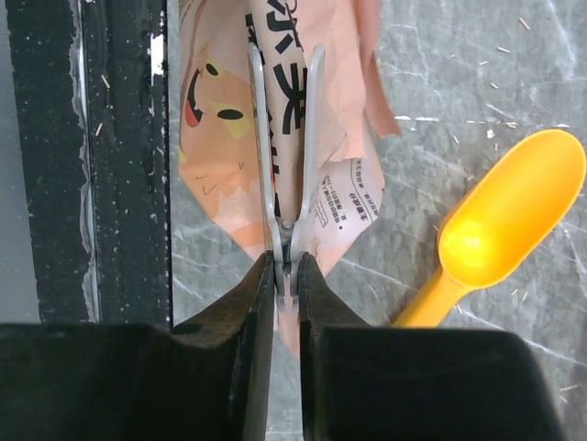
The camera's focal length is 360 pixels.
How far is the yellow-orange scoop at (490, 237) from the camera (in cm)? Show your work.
True span ~ 6.1 cm
Edges: (457, 206), (519, 263)
Span in pixels = sqrt((519 - 457)**2 + (263 - 206)**2) = 84 px
Distance from the camera = focal length * true span / span in pixels = 360 * 6.1 / 84 = 26.1 cm
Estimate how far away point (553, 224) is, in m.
0.24
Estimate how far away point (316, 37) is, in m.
0.16
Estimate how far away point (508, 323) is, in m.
0.31
